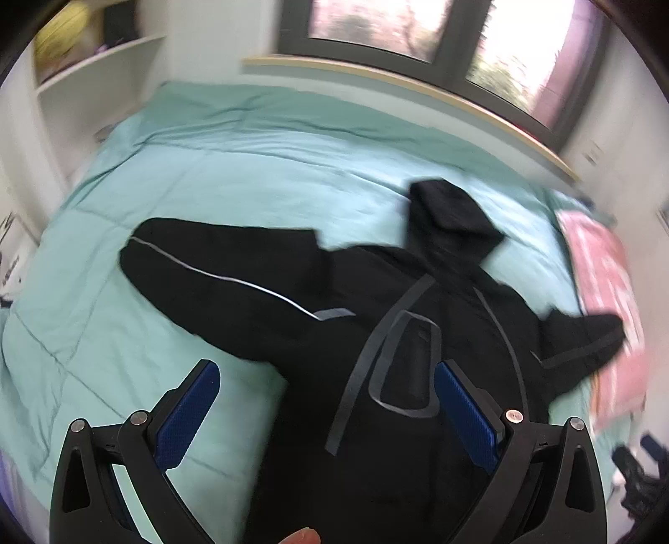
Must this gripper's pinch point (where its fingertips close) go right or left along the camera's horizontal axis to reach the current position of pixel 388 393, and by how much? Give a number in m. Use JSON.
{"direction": "right", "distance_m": 0.083}

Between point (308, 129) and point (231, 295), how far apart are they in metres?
0.565

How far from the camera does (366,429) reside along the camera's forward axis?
0.298 m

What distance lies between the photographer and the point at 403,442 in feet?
0.973

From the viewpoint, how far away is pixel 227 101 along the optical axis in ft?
2.045

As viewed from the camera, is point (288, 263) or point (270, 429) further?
point (288, 263)

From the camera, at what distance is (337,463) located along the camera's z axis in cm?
26.6

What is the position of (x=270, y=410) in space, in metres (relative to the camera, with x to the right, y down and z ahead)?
(-0.077, 0.164, 0.302)

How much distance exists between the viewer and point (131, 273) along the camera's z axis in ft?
1.128

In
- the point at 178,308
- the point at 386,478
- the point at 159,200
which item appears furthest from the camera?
the point at 159,200

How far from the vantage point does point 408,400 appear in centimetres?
33.4

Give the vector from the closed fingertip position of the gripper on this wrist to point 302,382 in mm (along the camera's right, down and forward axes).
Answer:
(-34, 89, 180)

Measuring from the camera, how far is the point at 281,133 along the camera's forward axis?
2.050ft

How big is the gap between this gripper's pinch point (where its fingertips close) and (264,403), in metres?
0.230

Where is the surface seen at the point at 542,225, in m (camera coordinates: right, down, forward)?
(0.751, -0.209, 0.662)

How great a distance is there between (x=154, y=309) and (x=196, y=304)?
8.4cm

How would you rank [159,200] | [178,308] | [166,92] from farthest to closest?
[166,92] > [159,200] > [178,308]

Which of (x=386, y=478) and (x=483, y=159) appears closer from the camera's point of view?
(x=386, y=478)

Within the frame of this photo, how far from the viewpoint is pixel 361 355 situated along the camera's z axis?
352 millimetres

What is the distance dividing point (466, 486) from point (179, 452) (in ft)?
1.335

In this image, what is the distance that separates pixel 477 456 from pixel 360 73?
878 mm

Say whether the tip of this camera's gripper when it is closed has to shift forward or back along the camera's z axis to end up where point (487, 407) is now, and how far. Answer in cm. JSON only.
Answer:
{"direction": "back", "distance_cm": 5.8}

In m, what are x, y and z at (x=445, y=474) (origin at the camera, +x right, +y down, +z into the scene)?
(0.170, 0.277, 0.274)

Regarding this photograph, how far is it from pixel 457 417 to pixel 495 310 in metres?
0.452

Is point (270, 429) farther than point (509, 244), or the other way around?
point (509, 244)

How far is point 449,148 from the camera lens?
690 millimetres

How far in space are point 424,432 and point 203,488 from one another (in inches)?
12.24
